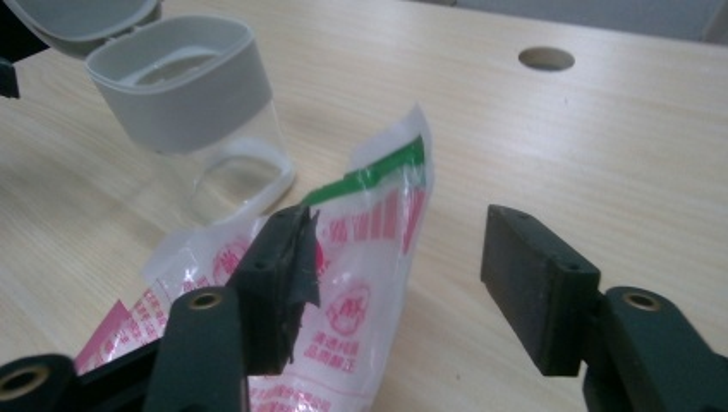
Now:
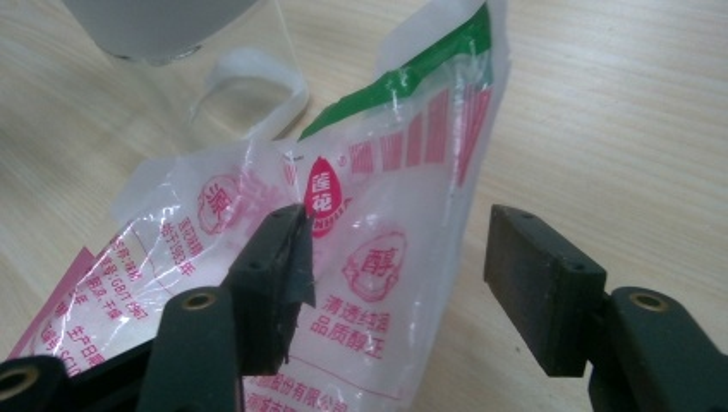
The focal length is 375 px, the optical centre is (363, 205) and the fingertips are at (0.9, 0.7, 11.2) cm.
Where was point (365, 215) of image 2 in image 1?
[341, 273]
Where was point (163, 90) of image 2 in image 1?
[180, 173]
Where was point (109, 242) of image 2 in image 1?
[142, 295]
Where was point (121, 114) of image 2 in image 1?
[129, 185]
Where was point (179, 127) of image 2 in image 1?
[187, 201]
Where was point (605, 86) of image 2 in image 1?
[526, 172]
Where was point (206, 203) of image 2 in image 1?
[221, 265]
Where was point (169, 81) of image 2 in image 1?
[186, 166]
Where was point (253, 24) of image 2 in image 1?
[254, 124]
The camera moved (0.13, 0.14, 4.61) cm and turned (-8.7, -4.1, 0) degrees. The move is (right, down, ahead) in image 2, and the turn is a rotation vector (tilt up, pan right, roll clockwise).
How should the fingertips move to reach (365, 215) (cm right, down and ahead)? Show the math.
Match in image 1: (341, 273)
Lens distortion: small
With the camera's turn undone = (341, 273) rotated by (8.7, 4.1, 0) degrees = (368, 215)
Disparity in x = 368 − 365 = 3 px, too small to triangulate
Depth by eye ≈ 12.0 cm
Right of the camera = (x − centre x) × depth / focal length = (365 − 363) × 12.0 / 375 = 0.1 cm
Down from the camera = (y − centre y) × depth / focal length = (215 − 205) × 12.0 / 375 = 0.3 cm
From the fingertips = (right, down, depth) − fingertips = (0.1, 0.3, 12.0) − (0.9, 0.7, 11.2) = (-0.8, -0.4, 0.8) cm
Between the fingers? maybe
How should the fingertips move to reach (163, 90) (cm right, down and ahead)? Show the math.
Match in image 1: (180, 173)
Lens distortion: small
With the camera's turn undone = (180, 173) rotated by (8.7, 4.1, 0) degrees = (208, 116)
Disparity in x = 208 − 163 = 45 px
Pixels from centre = 208 − 363 = -155 px
Depth = (focal length × move right − pixels from centre × move ahead) / disparity = (375 × 0.13 − (-155) × 4.61) / 45 = (48.75 − (-714.55)) / 45 = 763.3 / 45 = 17.0 cm
Right of the camera = (x − centre x) × depth / focal length = (163 − 363) × 17.0 / 375 = -9.1 cm
Down from the camera = (y − centre y) × depth / focal length = (90 − 205) × 17.0 / 375 = -5.2 cm
From the fingertips = (right, down, depth) − fingertips = (-9.1, -5.2, 17.0) − (0.9, 0.7, 11.2) = (-10.0, -5.9, 5.8) cm
Between the fingers? no
